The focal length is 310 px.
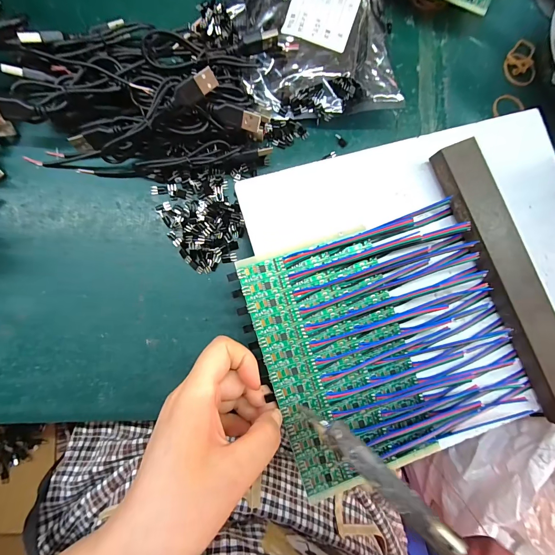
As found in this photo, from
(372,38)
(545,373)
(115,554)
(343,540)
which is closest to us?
(115,554)

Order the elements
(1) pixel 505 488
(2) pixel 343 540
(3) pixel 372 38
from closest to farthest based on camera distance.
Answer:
(3) pixel 372 38 → (2) pixel 343 540 → (1) pixel 505 488

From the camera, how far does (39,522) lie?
0.979 feet

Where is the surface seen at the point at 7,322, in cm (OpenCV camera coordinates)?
(-19.4, 3.2, 22.2)

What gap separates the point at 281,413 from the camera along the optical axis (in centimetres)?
20.3

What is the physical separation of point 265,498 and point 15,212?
303 millimetres

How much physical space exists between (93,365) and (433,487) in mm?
740

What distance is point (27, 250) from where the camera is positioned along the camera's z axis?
0.23m

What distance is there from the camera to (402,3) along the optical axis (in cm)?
27.8

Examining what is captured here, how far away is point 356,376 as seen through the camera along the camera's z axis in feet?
0.70

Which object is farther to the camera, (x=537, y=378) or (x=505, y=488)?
(x=505, y=488)

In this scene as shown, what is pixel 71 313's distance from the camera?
226 mm

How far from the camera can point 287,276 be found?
0.21m

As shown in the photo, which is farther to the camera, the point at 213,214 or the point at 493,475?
the point at 493,475

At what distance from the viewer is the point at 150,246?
0.24m

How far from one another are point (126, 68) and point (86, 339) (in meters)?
0.19

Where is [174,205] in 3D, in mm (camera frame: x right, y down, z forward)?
(-81, -57, 242)

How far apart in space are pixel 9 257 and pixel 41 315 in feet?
0.16

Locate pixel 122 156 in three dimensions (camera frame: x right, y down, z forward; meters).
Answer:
(-0.117, -0.092, 0.233)

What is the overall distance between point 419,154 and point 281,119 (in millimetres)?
113

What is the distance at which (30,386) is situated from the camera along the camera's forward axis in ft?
0.72

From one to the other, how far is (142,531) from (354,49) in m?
0.34

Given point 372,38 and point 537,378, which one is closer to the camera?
point 537,378
